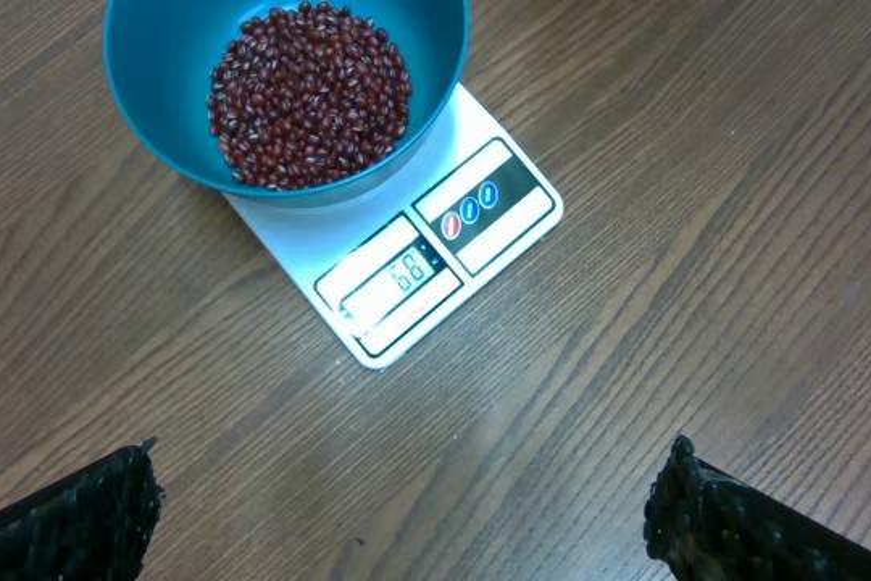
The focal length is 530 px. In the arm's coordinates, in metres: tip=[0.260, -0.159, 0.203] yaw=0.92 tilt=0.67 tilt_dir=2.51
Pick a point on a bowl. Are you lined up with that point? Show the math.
Bowl: pixel (155, 113)
Where the gripper would land if lowered straight down: (418, 427)
Gap right in the image ≈ -0.127 m
Gap up in the image ≈ 0.151 m
Image right, in the arm's axes = (cos(yaw), sin(yaw)) = (cos(0.92), sin(0.92)) = (0.606, 0.796)
Image up, in the arm's axes = (-sin(yaw), cos(yaw)) = (-0.796, 0.606)
Move = gap right * image right + gap up * image up = -0.127 * (0.606, 0.796) + 0.151 * (-0.796, 0.606) = (-0.197, -0.010) m
Goal = tip + move = (0.260, -0.159) + (-0.197, -0.010) = (0.063, -0.169) m
Length of the move = sqrt((-0.197)^2 + (-0.010)^2) = 0.197 m
Lined up (within 0.02 m)? 0.197 >= 0.02, so no
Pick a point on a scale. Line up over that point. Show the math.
Scale: pixel (444, 242)
Where the gripper would land if lowered straight down: (418, 427)
Gap right in the image ≈ 0.015 m
Gap up in the image ≈ 0.104 m
Image right, in the arm's axes = (cos(yaw), sin(yaw)) = (cos(0.92), sin(0.92)) = (0.606, 0.796)
Image up, in the arm's axes = (-sin(yaw), cos(yaw)) = (-0.796, 0.606)
Move = gap right * image right + gap up * image up = 0.015 * (0.606, 0.796) + 0.104 * (-0.796, 0.606) = (-0.074, 0.075) m
Goal = tip + move = (0.260, -0.159) + (-0.074, 0.075) = (0.186, -0.084) m
Length of the move = sqrt((-0.074)^2 + 0.075^2) = 0.105 m
Lined up to begin with (within 0.02 m)? 0.105 >= 0.02, so no
